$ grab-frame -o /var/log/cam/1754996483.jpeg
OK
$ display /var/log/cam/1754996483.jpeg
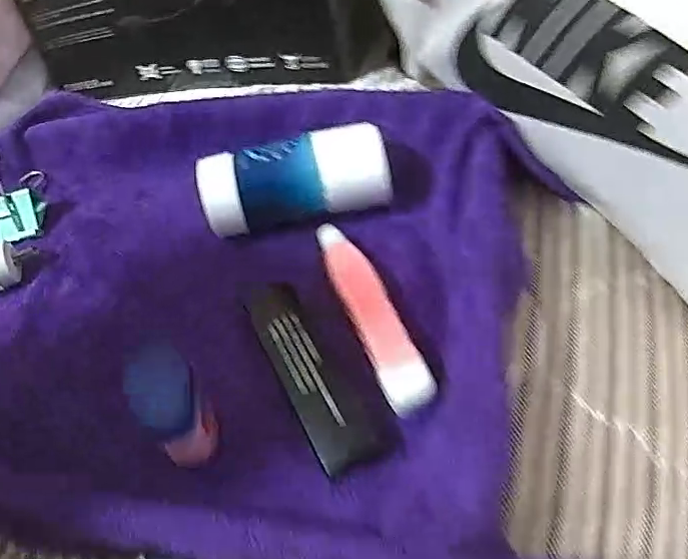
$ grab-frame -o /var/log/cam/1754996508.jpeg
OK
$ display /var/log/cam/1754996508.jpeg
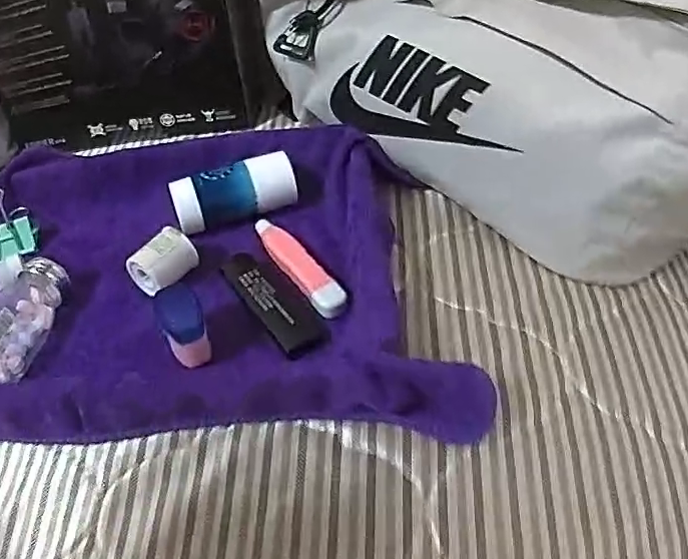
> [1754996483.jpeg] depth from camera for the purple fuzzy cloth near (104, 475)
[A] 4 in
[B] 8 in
[B] 8 in
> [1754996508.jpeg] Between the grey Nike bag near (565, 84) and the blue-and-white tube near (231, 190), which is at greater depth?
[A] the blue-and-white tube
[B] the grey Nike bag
[A] the blue-and-white tube
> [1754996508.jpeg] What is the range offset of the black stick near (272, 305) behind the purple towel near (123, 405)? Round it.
2 in
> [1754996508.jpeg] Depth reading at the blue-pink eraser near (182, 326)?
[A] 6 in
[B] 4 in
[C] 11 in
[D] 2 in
[C] 11 in
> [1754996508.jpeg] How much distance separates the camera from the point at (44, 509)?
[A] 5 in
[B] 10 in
[B] 10 in
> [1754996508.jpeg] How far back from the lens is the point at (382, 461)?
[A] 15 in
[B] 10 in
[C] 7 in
[B] 10 in
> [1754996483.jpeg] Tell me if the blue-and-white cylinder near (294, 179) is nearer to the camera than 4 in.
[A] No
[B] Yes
[A] No
